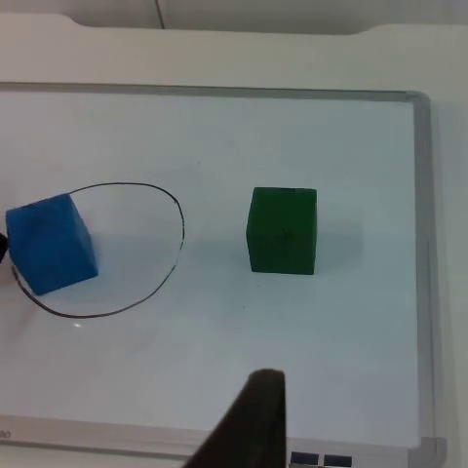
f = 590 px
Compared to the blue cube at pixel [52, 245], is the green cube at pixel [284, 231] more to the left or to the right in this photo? Right.
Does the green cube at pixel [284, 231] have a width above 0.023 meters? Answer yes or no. Yes.
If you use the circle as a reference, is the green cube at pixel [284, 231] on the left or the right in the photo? Right.
